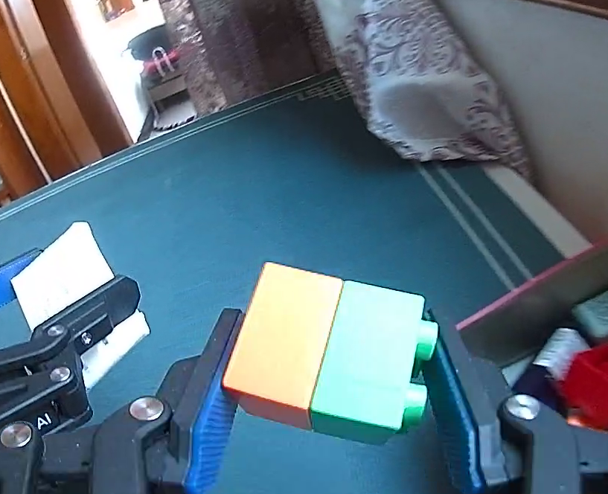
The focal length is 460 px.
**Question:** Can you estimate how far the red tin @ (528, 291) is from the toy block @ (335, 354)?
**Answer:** 13.8 centimeters.

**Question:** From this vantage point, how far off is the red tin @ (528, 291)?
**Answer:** 19.2 centimeters.

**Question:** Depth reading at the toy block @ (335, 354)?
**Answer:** 9.3 centimeters.

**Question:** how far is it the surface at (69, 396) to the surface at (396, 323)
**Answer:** 9.9 centimeters.

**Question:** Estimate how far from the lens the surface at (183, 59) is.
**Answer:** 65.7 centimeters.

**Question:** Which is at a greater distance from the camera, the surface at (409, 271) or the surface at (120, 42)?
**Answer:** The surface at (120, 42).

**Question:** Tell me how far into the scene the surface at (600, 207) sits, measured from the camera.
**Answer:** 27.7 centimeters.

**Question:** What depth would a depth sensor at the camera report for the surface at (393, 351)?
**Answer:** 9.3 centimeters.

